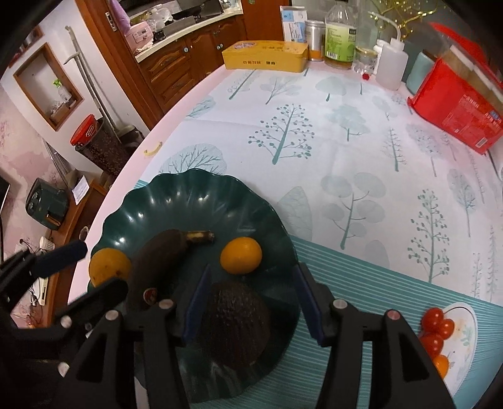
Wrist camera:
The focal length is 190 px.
Operator: Where should a robot be, left or right of the overripe brown banana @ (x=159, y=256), to pull it away from the side edge of the picture it's nearest?
Robot: right
Operator: Which side of the overripe brown banana, left or right as the camera sees it, would you poke so that it slides farther from the small orange @ (x=241, y=254)?
Robot: right
Operator: If pixel size alone were used to judge real size, would that method underestimate or overestimate the overripe brown banana relative to the dark avocado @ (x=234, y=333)?
Robot: underestimate
